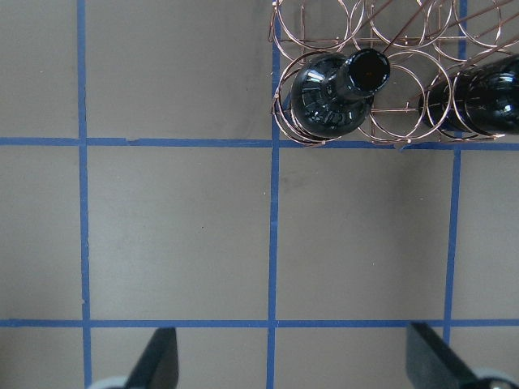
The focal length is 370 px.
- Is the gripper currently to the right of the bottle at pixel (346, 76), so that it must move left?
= no
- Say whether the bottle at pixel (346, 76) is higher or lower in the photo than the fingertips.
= higher
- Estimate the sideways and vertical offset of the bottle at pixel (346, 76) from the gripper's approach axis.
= 1.6 inches to the right, then 4.9 inches up
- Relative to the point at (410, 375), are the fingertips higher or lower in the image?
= higher
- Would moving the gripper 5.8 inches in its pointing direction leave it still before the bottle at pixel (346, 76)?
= no
